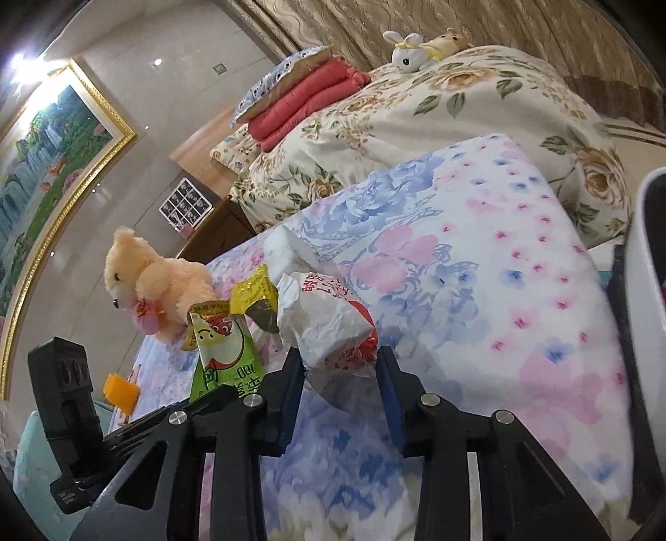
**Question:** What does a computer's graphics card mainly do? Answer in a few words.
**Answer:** Renders images for display

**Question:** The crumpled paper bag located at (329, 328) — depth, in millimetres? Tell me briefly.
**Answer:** Somewhere near 101 mm.

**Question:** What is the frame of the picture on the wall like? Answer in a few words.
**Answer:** Gold and ornate

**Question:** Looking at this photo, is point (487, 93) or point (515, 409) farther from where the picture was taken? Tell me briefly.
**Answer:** Point (487, 93), I'd say.

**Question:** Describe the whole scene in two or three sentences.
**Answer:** A black two-fingered gripper is at a crumpled white and red wrapper in a bedroom, with other small wrappers and a peach teddy bear close by. Behind them is a bed with flowery bedding, a stack of pillows and folded red fabric, and a couple of small plush toys. A framed landscape picture hangs on the tiled wall to the left.

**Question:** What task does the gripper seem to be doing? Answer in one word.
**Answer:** Tidying

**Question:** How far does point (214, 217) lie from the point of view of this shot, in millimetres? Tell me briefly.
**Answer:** It's roughly 1129 mm from the lens.

